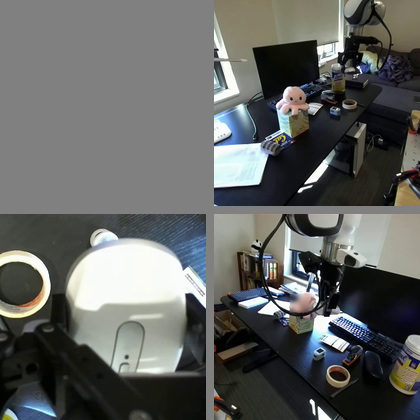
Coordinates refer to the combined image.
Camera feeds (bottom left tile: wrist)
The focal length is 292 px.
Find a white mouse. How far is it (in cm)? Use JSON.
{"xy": [128, 297], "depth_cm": 14.2}
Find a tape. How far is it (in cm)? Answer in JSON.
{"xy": [15, 258], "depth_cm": 38.8}
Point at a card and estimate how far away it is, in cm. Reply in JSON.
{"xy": [200, 289], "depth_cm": 44.6}
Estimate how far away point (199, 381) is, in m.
0.094
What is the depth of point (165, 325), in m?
0.145
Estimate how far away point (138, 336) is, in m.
0.145
